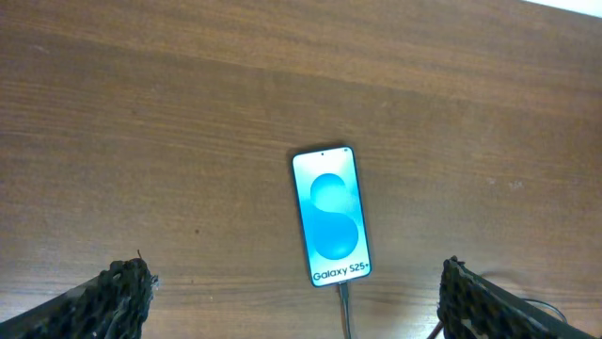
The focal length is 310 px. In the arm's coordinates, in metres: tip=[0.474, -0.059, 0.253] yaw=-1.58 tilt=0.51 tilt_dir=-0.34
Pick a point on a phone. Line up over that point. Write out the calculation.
Phone: at (324, 173)
Where the gripper would land: (259, 204)
Offset right in the picture ≈ 0.075 m
Offset up in the picture ≈ 0.037 m
Picture right, in the arm's axes = (cos(yaw), sin(yaw)) = (cos(-1.58), sin(-1.58)) = (-0.009, -1.000)
Picture up, in the arm's axes = (-sin(yaw), cos(yaw)) = (1.000, -0.009)
Move = offset right · picture right + offset up · picture up = 0.075 · (-0.009, -1.000) + 0.037 · (1.000, -0.009) = (0.036, -0.075) m
Goal = tip + move = (0.474, -0.059) + (0.036, -0.075) = (0.510, -0.134) m
Length of the move = √(0.036² + (-0.075)²) = 0.083 m
Lined up already (within 0.02 m)? 0.083 ≥ 0.02, so no
